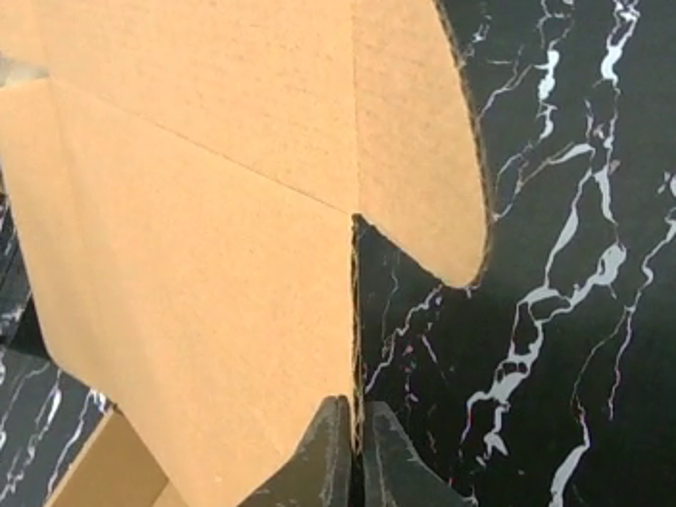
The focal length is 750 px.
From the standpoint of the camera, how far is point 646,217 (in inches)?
12.99

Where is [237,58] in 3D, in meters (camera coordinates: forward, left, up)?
(0.179, 0.023, 0.045)

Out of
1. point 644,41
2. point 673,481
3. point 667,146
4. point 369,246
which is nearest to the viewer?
point 673,481

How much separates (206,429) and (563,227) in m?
0.19

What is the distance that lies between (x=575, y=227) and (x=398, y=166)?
229 mm

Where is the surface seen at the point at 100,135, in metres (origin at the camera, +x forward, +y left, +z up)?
(0.277, 0.085, 0.042)

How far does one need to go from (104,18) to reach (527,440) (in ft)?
0.77

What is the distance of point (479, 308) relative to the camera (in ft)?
1.20

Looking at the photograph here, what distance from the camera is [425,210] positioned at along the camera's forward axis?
145 mm

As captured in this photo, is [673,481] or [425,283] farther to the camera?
[425,283]

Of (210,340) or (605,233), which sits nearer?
(210,340)

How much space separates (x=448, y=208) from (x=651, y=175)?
0.23 metres

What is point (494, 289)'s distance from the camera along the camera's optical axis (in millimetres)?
365

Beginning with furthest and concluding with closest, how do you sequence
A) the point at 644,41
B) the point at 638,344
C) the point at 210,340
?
the point at 644,41 > the point at 638,344 > the point at 210,340

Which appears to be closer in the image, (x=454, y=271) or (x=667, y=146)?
(x=454, y=271)

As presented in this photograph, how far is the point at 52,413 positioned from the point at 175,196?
39.9 centimetres

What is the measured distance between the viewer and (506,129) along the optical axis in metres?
0.40

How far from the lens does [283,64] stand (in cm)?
16.3

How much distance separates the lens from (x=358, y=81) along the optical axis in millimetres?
143

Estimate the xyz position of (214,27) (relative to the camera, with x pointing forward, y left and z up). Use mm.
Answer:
(185, 29, 53)

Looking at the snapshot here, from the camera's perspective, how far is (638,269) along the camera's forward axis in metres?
0.32

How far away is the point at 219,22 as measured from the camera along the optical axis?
18.1 centimetres

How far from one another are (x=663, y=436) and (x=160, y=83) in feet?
0.74
